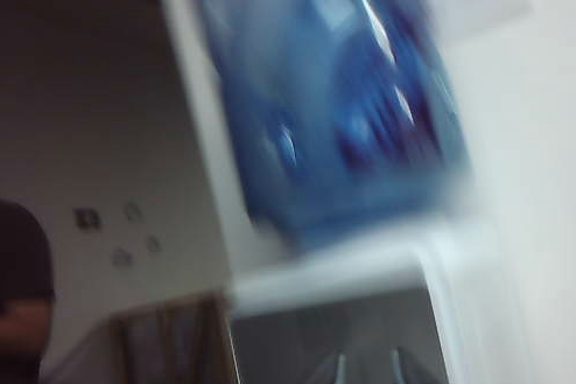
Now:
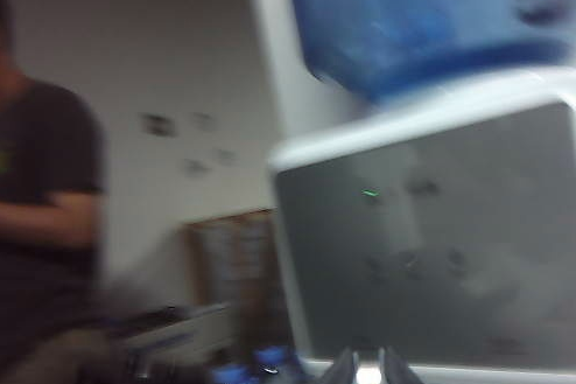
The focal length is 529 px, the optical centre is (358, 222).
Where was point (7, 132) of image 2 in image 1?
out of view
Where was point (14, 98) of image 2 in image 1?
out of view
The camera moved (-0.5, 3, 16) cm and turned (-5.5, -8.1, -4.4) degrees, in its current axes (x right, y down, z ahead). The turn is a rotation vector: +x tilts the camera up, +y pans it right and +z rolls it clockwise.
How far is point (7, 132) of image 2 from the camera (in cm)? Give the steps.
In image 1: out of view, so can't triangulate
Depth ≈ 107.2 cm
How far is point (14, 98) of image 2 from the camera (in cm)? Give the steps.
In image 1: out of view, so can't triangulate
Depth ≈ 110.5 cm
